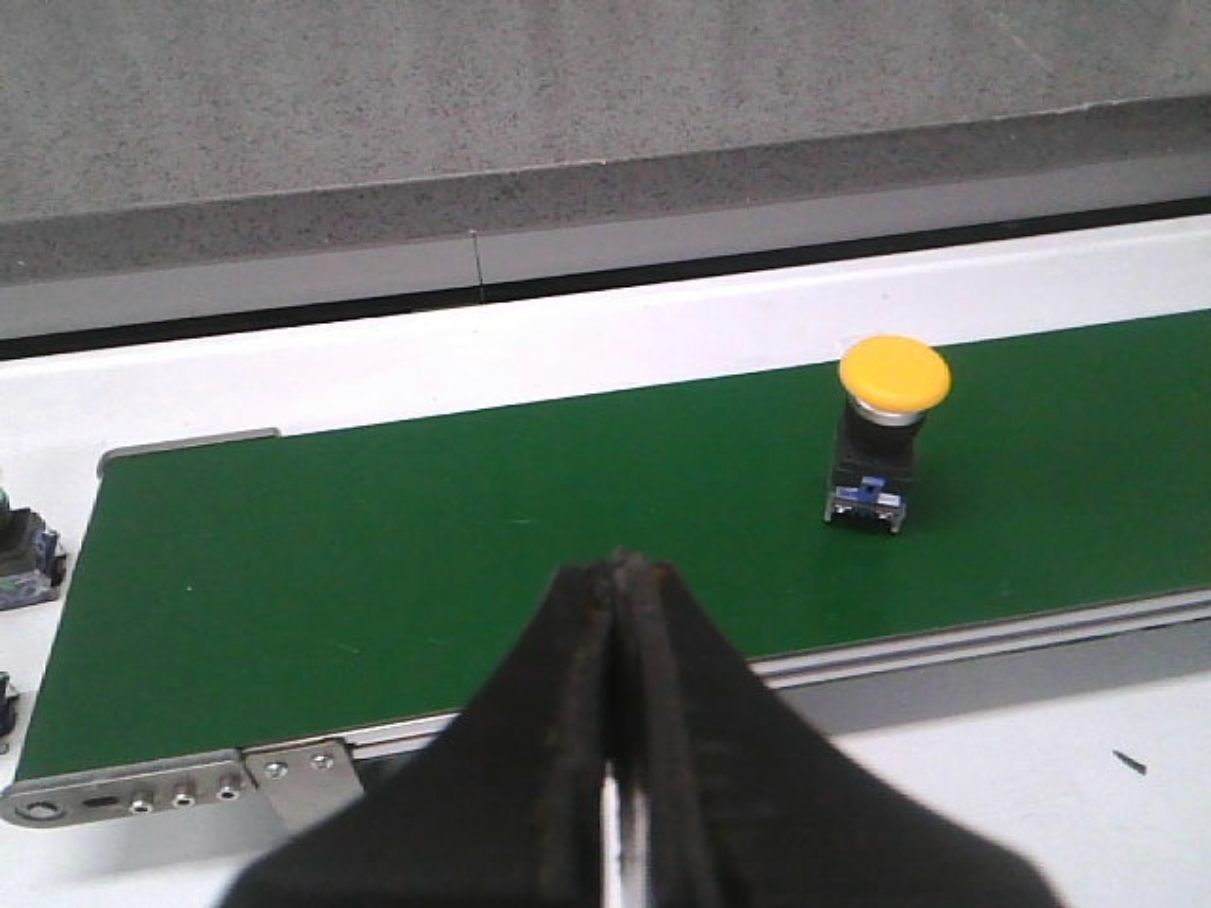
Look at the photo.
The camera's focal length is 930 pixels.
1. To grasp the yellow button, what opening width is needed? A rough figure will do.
0.04 meters
